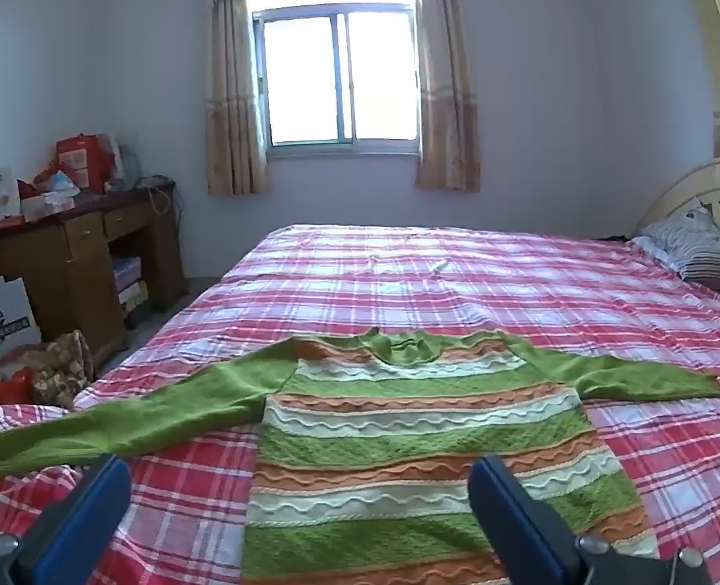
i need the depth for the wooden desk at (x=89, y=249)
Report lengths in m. 1.51 m.
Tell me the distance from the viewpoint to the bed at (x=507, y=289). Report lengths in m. 0.93 m.
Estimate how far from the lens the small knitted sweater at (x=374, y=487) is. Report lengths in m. 0.35 m.
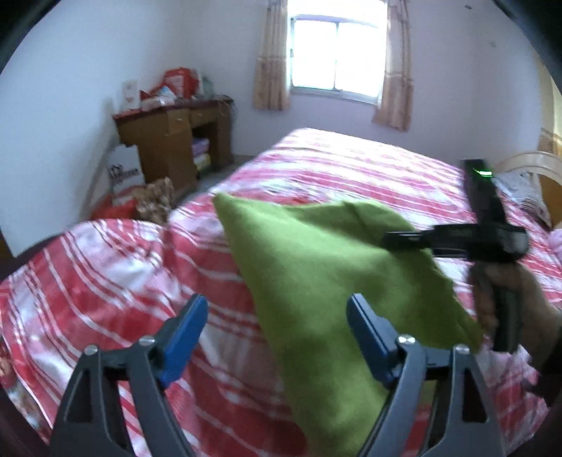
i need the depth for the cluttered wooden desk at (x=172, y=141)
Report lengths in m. 1.27 m.
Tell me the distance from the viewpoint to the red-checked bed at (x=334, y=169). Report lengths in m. 0.55 m.
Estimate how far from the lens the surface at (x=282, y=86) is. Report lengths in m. 1.71 m.
